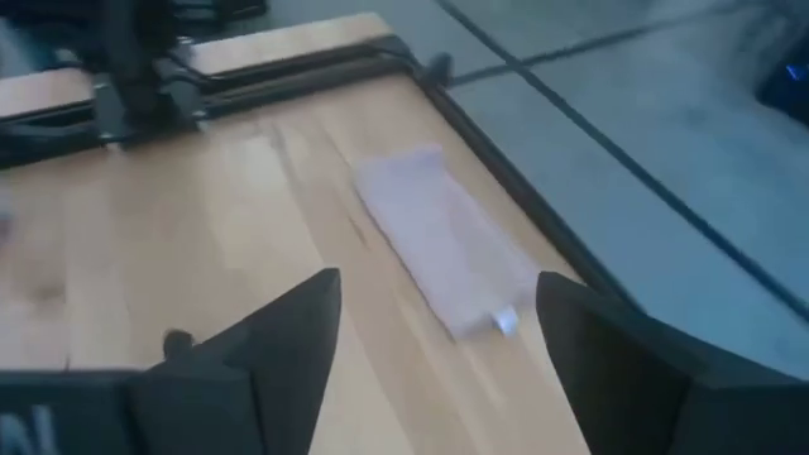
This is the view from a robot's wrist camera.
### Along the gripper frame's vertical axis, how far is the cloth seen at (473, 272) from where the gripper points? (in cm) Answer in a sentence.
It's 13.6 cm down.

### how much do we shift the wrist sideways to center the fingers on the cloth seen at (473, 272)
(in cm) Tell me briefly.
Should be 6.0 cm to the right.

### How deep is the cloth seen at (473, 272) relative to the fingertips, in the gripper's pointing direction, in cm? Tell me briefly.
27.8 cm or so.

